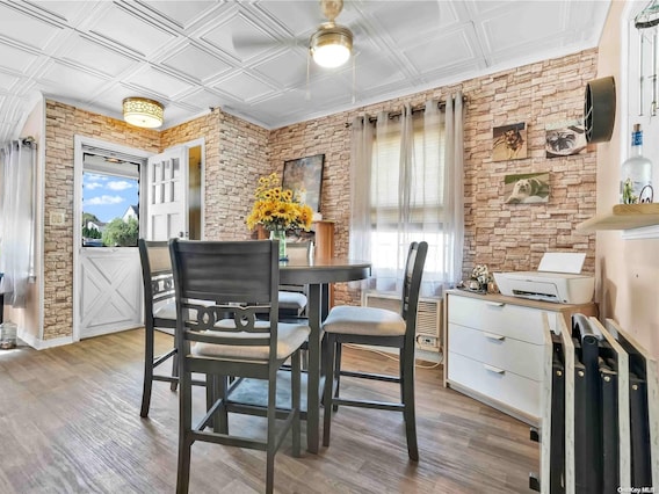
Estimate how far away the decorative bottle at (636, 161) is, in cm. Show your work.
Edges: (634, 124), (638, 203)
Actual size ≈ 30.3 cm
Size in pixels = √((638 - 634)² + (203 - 124)²) = 79 px
Focal length ≈ 330 px
Depth = focal length × actual size / size in pixels = 330 × 30.3 / 79 = 126.6 cm
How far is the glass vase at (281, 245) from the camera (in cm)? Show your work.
Edges: (278, 229), (280, 261)
Actual size ≈ 20.0 cm
Size in pixels = √((280 - 278)² + (261 - 229)²) = 32 px
Depth = focal length × actual size / size in pixels = 330 × 20.0 / 32 = 206.2 cm
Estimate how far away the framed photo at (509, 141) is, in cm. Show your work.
Edges: (510, 124), (510, 160)
Actual size ≈ 29.8 cm
Size in pixels = 160 - 124 = 36 px
Depth = focal length × actual size / size in pixels = 330 × 29.8 / 36 = 273.2 cm
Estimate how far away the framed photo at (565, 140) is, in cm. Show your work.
Edges: (544, 138), (586, 138)
Actual size ≈ 31.2 cm
Size in pixels = 586 - 544 = 42 px
Depth = focal length × actual size / size in pixels = 330 × 31.2 / 42 = 245.1 cm
